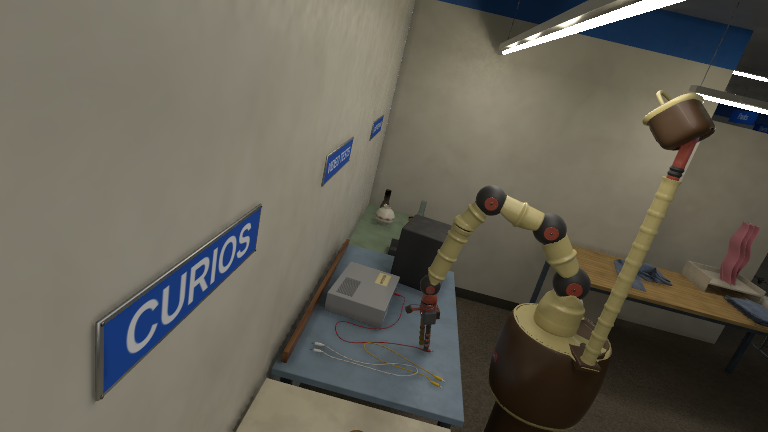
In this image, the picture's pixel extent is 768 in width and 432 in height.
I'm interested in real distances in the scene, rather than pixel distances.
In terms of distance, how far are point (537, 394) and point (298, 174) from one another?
1.128m

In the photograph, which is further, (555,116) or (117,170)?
(555,116)

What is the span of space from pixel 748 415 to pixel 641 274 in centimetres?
138.9

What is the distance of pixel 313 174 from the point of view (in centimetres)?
148.7

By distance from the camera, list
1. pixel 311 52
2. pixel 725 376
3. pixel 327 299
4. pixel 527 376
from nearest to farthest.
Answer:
1. pixel 311 52
2. pixel 527 376
3. pixel 327 299
4. pixel 725 376

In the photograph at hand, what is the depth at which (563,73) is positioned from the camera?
11.293 ft

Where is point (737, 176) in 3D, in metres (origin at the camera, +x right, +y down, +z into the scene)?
(3.237, -0.362, 3.952)

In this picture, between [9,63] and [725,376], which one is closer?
[9,63]

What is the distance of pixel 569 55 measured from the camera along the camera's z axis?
339.7 centimetres

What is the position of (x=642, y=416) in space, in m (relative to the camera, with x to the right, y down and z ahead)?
(1.861, 1.444, 3.108)

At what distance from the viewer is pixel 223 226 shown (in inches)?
33.20

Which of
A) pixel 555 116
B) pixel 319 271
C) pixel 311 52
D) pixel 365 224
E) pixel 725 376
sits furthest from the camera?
pixel 725 376

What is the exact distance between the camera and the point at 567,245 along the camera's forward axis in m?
1.506

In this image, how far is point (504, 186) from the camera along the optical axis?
3780mm

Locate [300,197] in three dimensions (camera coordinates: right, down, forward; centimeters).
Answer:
(-26.9, -6.0, 139.0)

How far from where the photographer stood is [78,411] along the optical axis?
54.5 cm

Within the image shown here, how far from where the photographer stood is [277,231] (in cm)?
122.8

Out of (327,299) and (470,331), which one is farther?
(470,331)

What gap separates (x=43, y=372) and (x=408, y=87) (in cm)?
343.9

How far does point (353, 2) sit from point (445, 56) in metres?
2.255

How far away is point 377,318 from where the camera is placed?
1885 mm

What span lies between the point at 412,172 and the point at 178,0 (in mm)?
3351

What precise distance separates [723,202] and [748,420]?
1.878 m
